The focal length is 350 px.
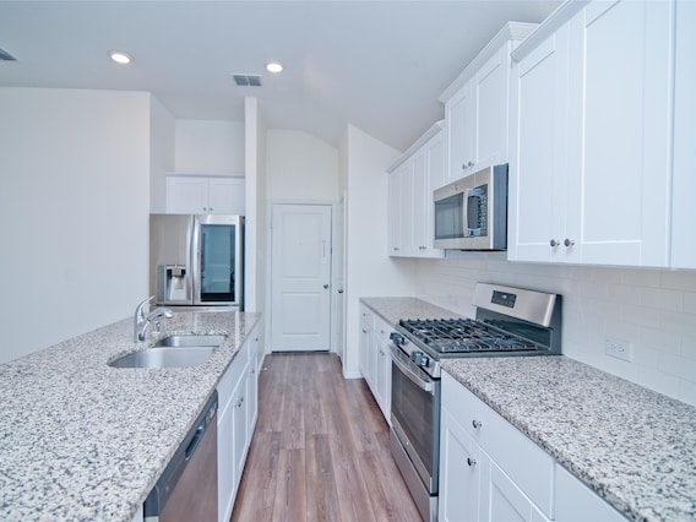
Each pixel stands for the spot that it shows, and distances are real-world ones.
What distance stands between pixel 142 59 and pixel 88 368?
2.64m

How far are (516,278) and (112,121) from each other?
153 inches

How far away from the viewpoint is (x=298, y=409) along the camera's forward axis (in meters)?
3.13

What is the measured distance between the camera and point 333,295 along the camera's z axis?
4855 millimetres

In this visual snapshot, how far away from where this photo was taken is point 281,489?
6.85 ft

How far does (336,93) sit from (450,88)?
1429 mm

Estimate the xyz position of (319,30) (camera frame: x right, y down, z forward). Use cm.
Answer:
(-21, -163, 250)

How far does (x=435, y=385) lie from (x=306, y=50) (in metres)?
2.61

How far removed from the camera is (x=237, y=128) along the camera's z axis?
4316mm

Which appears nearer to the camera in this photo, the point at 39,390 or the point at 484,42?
the point at 39,390

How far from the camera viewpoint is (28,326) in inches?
132

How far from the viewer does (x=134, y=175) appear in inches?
136

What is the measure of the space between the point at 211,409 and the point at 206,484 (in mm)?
246

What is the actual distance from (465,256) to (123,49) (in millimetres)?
3019

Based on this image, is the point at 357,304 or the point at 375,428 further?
the point at 357,304

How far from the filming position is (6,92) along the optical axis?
10.9ft

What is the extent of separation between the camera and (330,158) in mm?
4783

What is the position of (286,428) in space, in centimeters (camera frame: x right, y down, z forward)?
(-50, 133, 280)

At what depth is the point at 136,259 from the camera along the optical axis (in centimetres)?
345

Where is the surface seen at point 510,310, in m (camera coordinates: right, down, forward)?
(0.93, 0.29, 2.09)

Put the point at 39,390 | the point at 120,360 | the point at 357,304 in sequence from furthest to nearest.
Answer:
the point at 357,304, the point at 120,360, the point at 39,390

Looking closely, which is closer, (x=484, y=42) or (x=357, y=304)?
(x=484, y=42)

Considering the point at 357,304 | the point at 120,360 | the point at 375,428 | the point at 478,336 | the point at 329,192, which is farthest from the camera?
the point at 329,192
